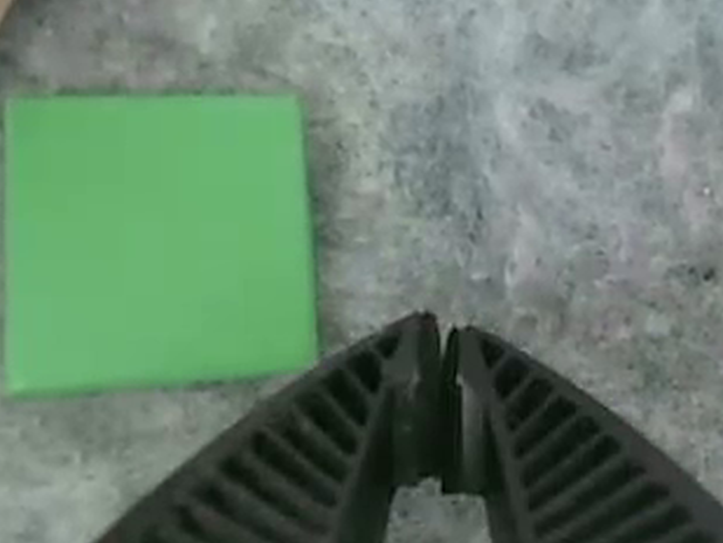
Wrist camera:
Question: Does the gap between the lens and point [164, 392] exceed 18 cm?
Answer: nope

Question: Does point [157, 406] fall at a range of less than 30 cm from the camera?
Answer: yep

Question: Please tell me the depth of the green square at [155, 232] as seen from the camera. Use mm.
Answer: 137 mm

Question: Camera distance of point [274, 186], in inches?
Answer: 5.5 in

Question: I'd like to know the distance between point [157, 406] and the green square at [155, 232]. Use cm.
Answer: 2.3 cm

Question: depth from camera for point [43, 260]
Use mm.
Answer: 135 mm

